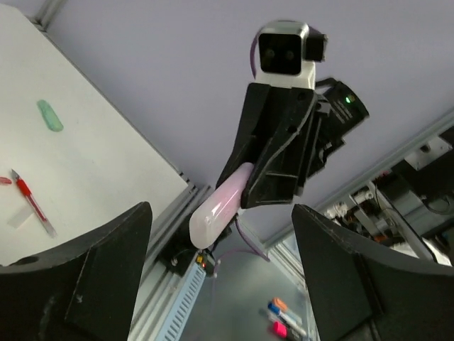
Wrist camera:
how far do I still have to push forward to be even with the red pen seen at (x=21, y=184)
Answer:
0.188 m
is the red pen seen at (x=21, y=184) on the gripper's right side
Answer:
no
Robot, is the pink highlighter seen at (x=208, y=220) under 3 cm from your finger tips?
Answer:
yes
